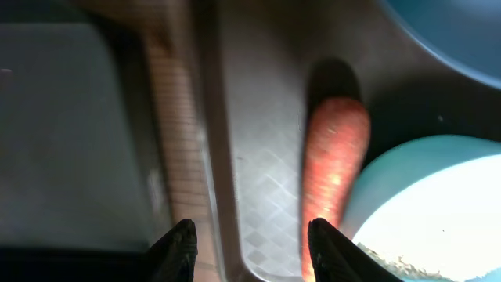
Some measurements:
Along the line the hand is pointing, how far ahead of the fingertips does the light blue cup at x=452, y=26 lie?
2.3 inches.
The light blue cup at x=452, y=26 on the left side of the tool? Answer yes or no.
No.
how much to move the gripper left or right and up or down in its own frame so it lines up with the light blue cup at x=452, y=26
Right 3.7 inches, up 2.7 inches.
